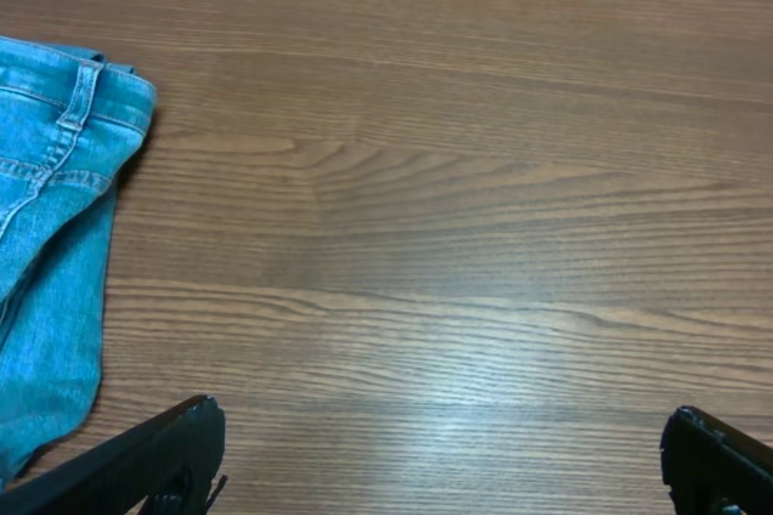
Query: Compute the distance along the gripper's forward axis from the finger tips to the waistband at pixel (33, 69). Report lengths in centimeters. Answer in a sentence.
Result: To be level with the waistband at pixel (33, 69), the gripper must still advance 24.6 centimeters.
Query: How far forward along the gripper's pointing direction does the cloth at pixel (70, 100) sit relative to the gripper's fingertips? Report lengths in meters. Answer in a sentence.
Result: Measured along the approach axis, the fingertips are short of the cloth at pixel (70, 100) by 0.244 meters.
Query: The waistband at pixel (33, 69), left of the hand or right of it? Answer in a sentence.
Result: The waistband at pixel (33, 69) is positioned to the gripper's left.
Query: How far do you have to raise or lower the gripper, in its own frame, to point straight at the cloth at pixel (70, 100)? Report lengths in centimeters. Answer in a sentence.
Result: The TCP, moving up or down in gripper coordinates to center on the cloth at pixel (70, 100), needs to go 3.3 centimeters up.
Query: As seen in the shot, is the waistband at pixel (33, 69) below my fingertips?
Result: No.
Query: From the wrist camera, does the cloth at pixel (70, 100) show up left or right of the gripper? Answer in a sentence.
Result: In this image, the cloth at pixel (70, 100) sits on the gripper's left.
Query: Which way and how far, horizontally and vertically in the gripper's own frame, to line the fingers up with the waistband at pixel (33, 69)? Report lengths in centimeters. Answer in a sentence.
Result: Aligning the claw with the waistband at pixel (33, 69) in the gripper frame takes 26.4 centimeters to the left and 5.1 centimeters up.
